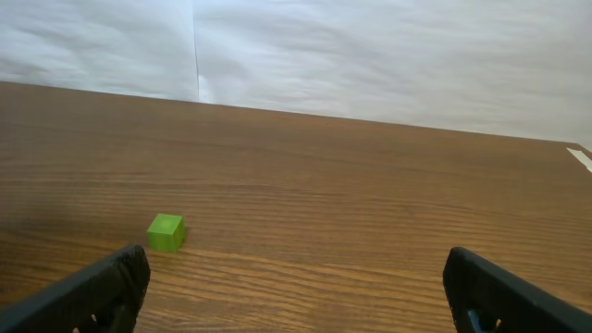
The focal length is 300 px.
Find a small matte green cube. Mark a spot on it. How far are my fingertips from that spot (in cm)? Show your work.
Where the fingertips would meet: pixel (297, 259), depth ≈ 9.8 cm
Small matte green cube: pixel (167, 227), depth ≈ 29.9 cm
Ahead = object depth - fingertip depth = 29.9 - 9.8 = 20.1 cm
Right of the fingertips ≈ -12.8 cm
Down from the fingertips ≈ 2.8 cm
Distance = sqrt(ahead^2 + right^2 + down^2) = sqrt(20.1^2 + (-12.8)^2 + 2.8^2) = 24.0 cm
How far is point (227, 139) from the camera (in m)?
0.51
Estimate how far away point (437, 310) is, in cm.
27.4
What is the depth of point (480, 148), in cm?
56.3
